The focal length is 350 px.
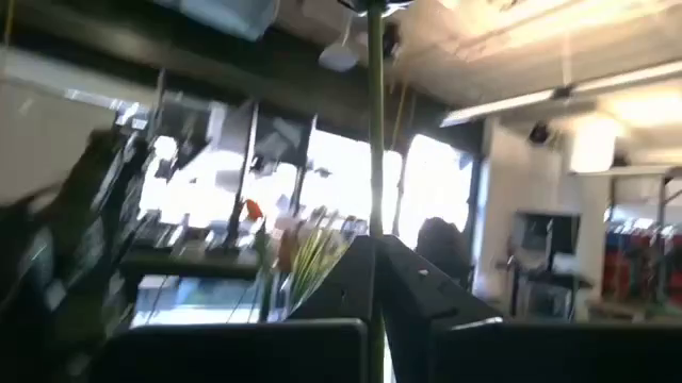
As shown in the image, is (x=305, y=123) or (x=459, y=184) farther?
(x=459, y=184)

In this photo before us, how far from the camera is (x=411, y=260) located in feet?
0.280

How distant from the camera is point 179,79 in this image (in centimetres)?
318.4

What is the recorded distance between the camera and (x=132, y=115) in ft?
9.811

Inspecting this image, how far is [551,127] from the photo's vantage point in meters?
5.272

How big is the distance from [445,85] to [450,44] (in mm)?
822

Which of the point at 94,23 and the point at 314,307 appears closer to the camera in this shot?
the point at 314,307

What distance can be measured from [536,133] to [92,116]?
5.524 metres

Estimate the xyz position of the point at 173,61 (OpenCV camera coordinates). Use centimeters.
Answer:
(-154.6, -115.9, 305.1)

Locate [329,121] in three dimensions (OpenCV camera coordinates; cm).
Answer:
(-19.6, -79.2, 394.3)

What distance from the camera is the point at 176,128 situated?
318.8 centimetres

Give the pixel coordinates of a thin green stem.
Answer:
[375, 128]

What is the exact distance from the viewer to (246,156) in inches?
40.33

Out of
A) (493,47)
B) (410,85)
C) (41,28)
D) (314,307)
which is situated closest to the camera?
(314,307)

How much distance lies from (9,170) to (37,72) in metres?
0.783

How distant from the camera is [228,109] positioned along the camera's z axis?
340.5 centimetres

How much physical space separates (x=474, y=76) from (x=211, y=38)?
9.108 feet

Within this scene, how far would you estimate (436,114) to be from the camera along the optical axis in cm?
458.4
